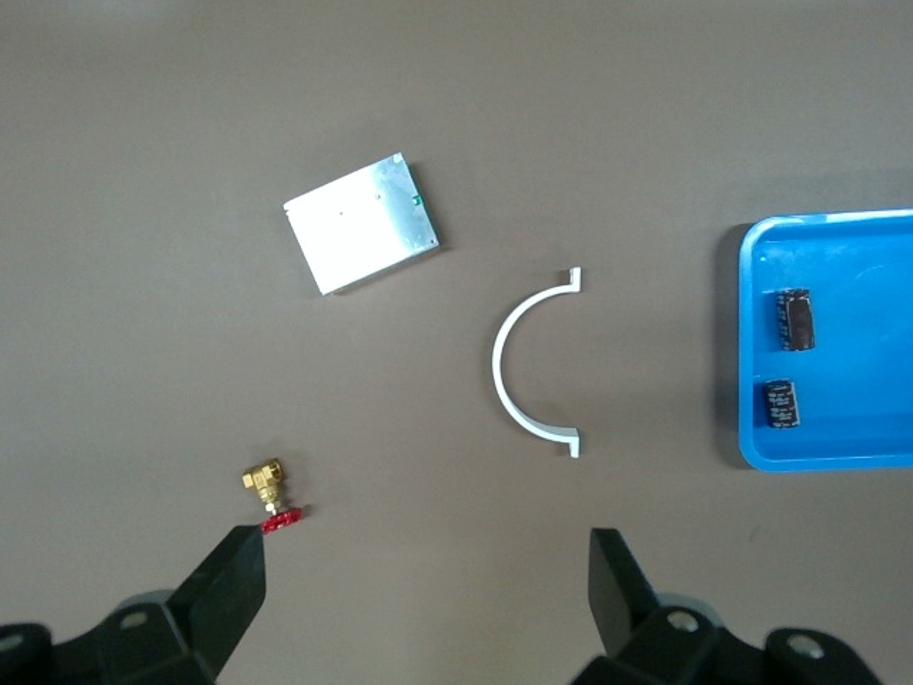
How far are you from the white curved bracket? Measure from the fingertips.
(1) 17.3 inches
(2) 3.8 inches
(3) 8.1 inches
1
